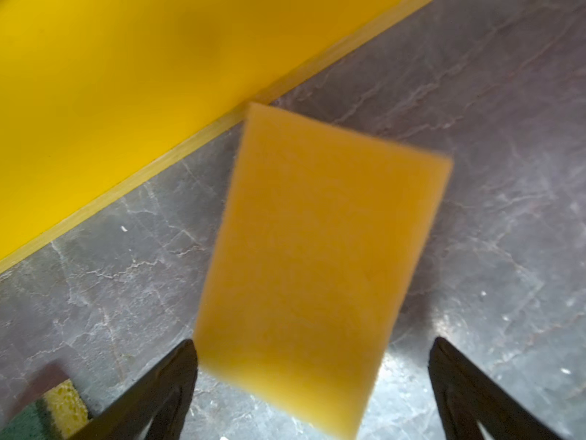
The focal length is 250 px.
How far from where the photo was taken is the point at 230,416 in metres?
0.134

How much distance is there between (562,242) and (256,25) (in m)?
0.149

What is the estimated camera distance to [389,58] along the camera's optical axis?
0.101 metres

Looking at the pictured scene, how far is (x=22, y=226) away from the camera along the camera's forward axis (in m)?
0.138

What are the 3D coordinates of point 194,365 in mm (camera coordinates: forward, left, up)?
(98, 37, -52)

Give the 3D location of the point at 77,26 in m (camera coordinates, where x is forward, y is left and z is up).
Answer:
(0.118, 0.098, 0.082)

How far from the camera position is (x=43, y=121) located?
0.421 ft

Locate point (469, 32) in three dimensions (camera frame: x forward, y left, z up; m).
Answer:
(0.094, -0.072, 0.071)

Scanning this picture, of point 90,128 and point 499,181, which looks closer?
point 499,181

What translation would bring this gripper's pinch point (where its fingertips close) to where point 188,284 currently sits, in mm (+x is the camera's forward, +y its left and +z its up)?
(37, 61, 18)

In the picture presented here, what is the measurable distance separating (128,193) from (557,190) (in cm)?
19.7

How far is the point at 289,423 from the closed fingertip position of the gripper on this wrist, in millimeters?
56

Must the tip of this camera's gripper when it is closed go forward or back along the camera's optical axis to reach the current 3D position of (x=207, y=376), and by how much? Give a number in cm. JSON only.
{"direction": "forward", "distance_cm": 3.9}

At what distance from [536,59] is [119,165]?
0.183m

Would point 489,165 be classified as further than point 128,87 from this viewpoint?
No

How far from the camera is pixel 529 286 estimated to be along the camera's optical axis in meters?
0.097

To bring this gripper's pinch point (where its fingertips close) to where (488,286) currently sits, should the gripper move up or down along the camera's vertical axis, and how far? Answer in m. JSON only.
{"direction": "up", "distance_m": 0.023}

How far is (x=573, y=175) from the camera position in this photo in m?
0.090

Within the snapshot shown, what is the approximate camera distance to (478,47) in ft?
0.307

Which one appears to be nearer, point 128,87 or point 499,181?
point 499,181

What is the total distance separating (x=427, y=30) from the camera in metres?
0.097

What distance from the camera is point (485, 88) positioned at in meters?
0.094

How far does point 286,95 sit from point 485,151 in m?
0.088

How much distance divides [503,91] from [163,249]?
16.9cm

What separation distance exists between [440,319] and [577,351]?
0.054 meters
